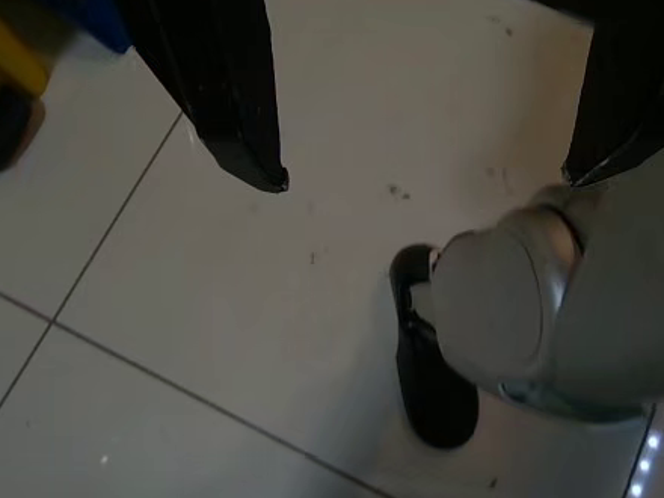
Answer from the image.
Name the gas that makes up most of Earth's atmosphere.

Nitrogen

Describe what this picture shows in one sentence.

Two dark gripper fingers reach in from the top over a pale tiled floor with dark grout lines, and on the right is a grey, rounded robot-like limb with a black foot-shaped part.

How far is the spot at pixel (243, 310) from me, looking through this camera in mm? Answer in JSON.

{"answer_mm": 604}

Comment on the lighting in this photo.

Dim, with dark shadows

